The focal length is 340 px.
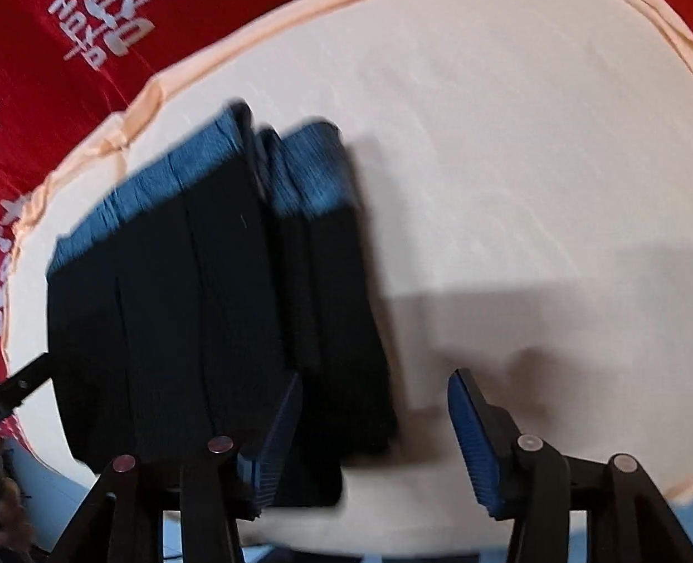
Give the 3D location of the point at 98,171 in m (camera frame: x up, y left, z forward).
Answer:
(0.161, 0.367, 0.387)

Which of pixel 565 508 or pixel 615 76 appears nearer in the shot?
pixel 565 508

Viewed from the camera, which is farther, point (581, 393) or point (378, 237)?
point (378, 237)

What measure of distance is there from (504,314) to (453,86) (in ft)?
0.510

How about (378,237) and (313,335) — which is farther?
(378,237)

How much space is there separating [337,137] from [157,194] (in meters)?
0.109

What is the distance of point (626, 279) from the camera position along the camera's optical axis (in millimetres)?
141

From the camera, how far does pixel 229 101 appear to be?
0.278 metres

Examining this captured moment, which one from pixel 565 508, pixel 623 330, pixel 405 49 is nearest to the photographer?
pixel 565 508

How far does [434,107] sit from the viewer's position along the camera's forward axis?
20.1cm

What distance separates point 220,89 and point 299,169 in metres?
0.209

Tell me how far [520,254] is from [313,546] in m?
0.242

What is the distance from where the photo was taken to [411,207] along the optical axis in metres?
0.194

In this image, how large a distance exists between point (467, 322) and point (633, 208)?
12.4cm

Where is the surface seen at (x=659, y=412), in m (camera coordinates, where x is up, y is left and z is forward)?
(-0.074, -0.174, 0.121)

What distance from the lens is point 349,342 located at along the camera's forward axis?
14.7 cm

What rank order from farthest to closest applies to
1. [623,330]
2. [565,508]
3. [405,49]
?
[405,49] > [623,330] > [565,508]

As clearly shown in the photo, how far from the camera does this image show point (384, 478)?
18.3 cm

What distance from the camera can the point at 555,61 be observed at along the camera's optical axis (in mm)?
173

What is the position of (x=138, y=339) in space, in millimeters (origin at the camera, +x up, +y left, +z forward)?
(-32, 120, 169)

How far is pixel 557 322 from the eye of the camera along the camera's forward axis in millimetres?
154

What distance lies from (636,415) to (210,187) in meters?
0.259

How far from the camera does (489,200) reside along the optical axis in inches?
7.02
